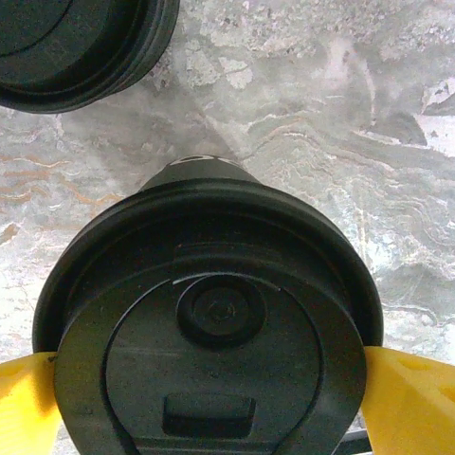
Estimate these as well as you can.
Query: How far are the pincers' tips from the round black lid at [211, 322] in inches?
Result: 0.8 inches.
